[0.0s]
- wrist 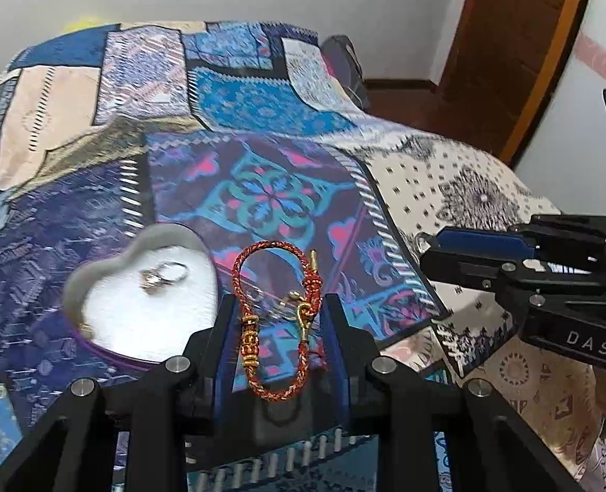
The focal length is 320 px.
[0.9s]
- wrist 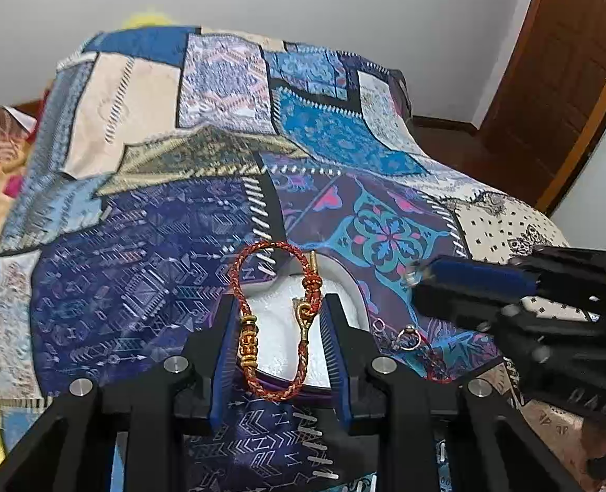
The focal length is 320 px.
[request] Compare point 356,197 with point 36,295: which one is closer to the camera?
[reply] point 36,295
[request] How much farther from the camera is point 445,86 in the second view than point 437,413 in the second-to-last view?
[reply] 1.61 m
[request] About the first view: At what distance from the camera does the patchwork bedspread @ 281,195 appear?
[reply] around 0.26 m
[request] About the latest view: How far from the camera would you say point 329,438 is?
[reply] around 0.17 m
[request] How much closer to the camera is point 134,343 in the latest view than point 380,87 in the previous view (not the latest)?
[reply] 1.65 m
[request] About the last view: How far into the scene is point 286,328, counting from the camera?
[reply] around 0.19 m
